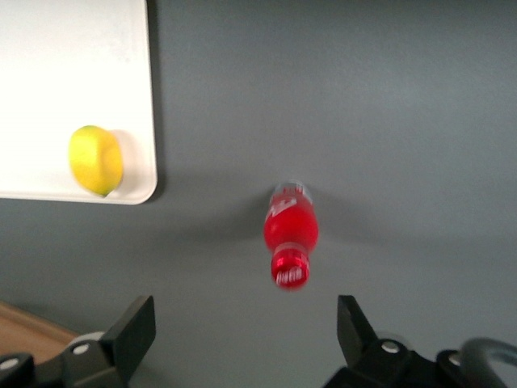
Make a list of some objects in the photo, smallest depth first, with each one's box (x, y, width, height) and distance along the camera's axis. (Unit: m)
red bottle: [263, 180, 55, 109]; 0.254 m
yellow lemon: [69, 125, 55, 71]; 0.333 m
white tray: [0, 0, 157, 205]; 0.357 m

